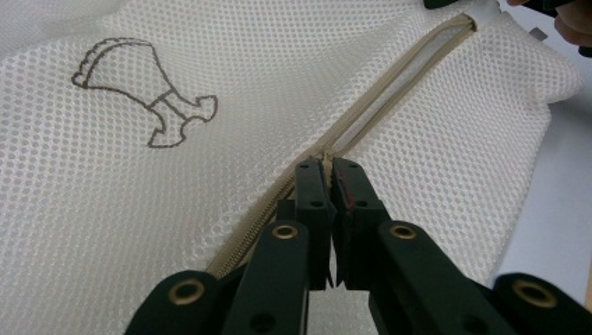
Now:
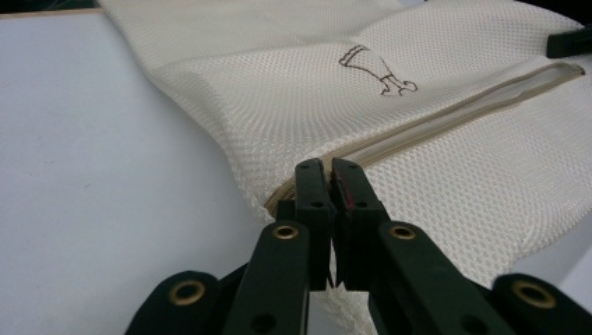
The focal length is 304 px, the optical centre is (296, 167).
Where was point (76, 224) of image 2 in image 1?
out of view
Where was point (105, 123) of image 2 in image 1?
out of view
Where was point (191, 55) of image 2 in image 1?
out of view
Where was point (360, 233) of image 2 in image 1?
on the gripper
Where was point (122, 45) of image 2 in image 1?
out of view
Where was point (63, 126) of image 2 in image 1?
out of view
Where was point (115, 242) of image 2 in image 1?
out of view
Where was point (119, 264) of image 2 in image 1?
out of view
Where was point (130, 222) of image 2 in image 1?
out of view
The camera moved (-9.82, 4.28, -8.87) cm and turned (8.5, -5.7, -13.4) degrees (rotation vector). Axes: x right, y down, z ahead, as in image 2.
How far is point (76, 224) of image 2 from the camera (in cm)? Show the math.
In image 1: out of view, so can't triangulate
Depth ≈ 17.4 cm
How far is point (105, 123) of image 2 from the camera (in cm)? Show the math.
In image 1: out of view, so can't triangulate
Depth ≈ 22.2 cm
